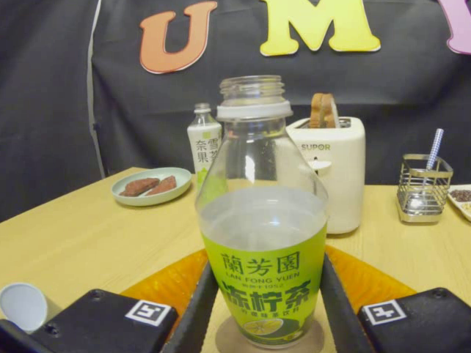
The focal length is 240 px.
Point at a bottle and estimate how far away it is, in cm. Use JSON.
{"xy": [262, 197], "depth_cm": 10.2}
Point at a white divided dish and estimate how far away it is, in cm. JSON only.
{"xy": [158, 173], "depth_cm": 61.4}
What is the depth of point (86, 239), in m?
0.305
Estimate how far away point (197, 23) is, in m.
0.597
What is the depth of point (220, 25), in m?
0.584
